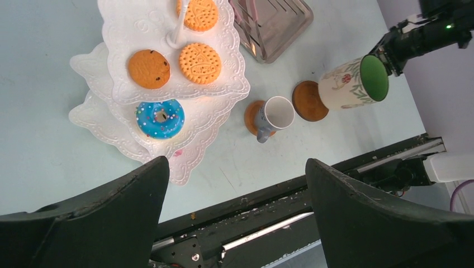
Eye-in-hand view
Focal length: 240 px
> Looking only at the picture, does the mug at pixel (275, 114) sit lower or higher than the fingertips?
Higher.
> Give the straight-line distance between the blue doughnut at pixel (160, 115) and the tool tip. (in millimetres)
Approximately 240 millimetres.
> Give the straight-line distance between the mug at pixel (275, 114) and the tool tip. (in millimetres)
Approximately 385 millimetres.
